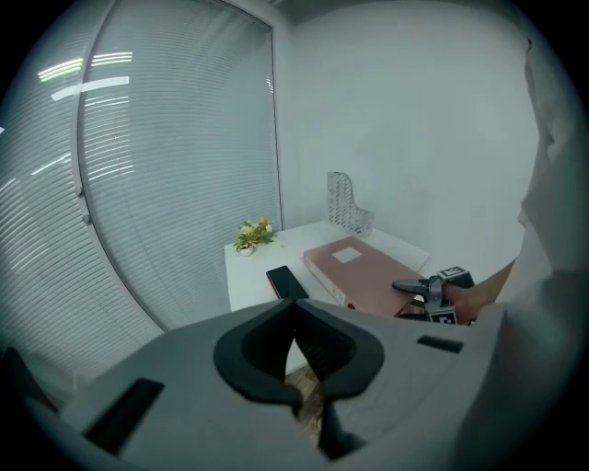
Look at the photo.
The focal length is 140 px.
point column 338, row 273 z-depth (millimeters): 370
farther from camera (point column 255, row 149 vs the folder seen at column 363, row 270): point column 255, row 149
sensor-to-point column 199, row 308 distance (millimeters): 689
